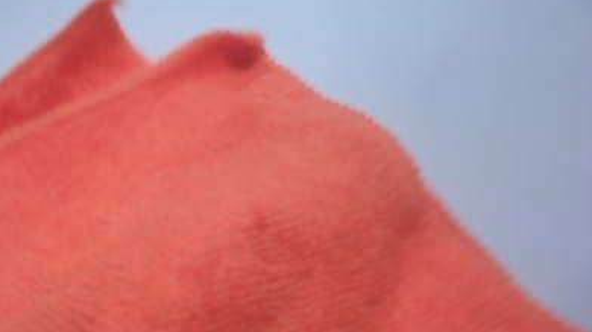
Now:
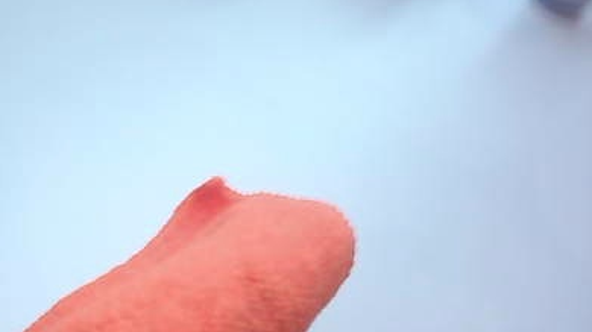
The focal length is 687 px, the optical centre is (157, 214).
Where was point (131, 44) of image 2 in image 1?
out of view
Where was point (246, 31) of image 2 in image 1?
out of view
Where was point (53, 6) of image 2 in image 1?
out of view
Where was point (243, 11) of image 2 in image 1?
out of view
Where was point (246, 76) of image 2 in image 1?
out of view
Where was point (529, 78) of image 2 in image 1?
out of view
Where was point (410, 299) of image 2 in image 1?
out of view
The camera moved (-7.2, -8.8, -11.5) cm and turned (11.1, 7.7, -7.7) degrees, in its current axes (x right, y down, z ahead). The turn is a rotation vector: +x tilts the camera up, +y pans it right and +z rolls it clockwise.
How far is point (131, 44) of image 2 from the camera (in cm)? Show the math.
Same point in image 1: out of view, so can't triangulate
Depth by eye ≈ 47.7 cm
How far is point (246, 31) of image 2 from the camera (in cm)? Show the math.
Same point in image 1: out of view, so can't triangulate
Depth by eye ≈ 52.2 cm
